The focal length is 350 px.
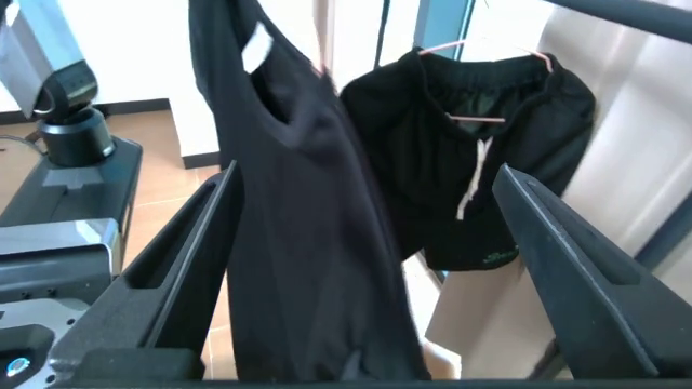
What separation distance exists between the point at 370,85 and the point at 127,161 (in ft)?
1.38

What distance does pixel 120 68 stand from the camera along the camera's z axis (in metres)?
2.09

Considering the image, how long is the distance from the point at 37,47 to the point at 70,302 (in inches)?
12.64

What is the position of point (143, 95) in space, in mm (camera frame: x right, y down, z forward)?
(-1289, -632, 2234)

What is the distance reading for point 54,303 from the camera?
1.268 feet

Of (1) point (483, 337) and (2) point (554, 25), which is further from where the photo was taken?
(1) point (483, 337)

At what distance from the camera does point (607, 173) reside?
57.1 centimetres

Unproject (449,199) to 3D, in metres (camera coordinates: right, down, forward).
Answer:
(0.200, 0.012, 0.645)

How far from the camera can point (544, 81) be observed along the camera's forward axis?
525 mm

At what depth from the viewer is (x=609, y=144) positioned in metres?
0.55

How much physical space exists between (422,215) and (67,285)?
559 mm

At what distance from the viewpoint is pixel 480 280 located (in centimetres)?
88.1

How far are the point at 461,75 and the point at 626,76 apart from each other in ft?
0.78

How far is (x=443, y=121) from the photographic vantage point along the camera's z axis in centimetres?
55.1

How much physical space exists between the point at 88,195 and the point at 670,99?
84.3 centimetres

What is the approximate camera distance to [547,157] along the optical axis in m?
0.58

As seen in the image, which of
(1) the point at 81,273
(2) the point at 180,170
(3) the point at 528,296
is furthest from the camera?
(2) the point at 180,170

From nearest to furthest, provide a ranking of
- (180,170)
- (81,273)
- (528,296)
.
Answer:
(81,273)
(528,296)
(180,170)

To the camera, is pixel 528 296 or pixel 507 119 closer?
pixel 507 119

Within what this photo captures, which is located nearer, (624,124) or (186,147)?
(624,124)

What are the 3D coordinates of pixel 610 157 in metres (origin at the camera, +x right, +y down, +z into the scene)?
(0.440, -0.058, 0.559)

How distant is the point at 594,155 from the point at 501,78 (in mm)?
215

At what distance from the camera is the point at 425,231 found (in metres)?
0.71
